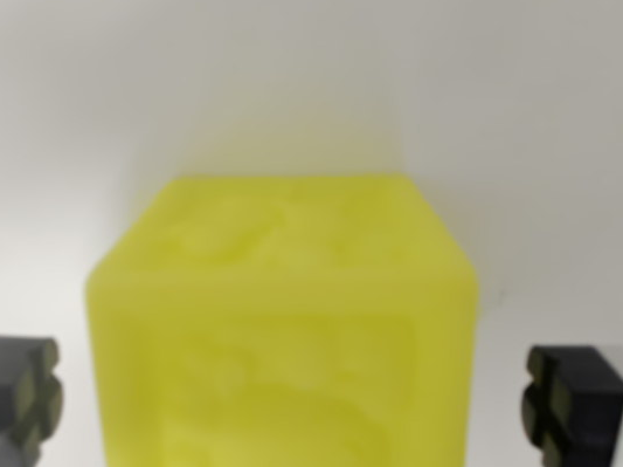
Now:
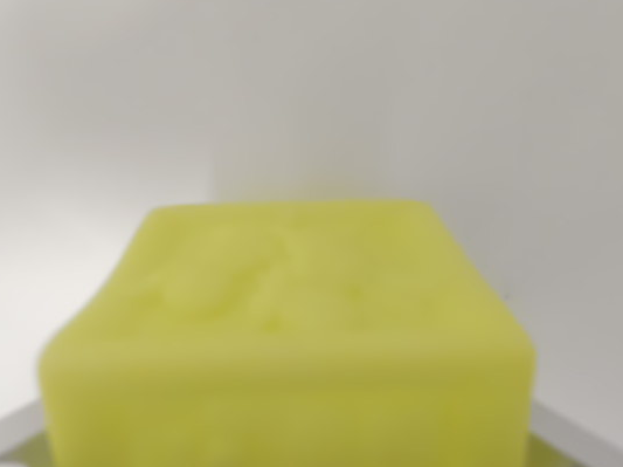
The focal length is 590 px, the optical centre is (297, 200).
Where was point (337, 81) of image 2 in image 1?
[334, 79]
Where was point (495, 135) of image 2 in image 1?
[491, 133]
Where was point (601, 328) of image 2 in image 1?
[596, 325]
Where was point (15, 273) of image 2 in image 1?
[14, 268]
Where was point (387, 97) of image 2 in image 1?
[384, 95]
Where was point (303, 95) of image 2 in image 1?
[301, 93]
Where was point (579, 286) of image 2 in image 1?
[574, 283]
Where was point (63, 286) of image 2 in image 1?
[62, 281]
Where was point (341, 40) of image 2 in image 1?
[339, 38]
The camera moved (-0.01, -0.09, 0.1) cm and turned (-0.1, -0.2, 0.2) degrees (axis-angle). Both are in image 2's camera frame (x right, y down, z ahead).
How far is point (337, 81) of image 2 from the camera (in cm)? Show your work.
Match in image 1: (334, 79)
Lens distortion: small
Without the rotation = (334, 79) rotated by (0.1, 0.2, -0.2) degrees = (336, 78)
Disparity in y = 78 - 81 = -3 px, too small to triangulate
Depth ~ 12.3 cm
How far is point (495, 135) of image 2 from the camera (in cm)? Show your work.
Match in image 1: (491, 133)
Lens distortion: small
Without the rotation = (491, 133) rotated by (0.1, 0.2, -0.2) degrees = (493, 131)
Disparity in y = 131 - 135 = -4 px, too small to triangulate
Depth ~ 12.6 cm
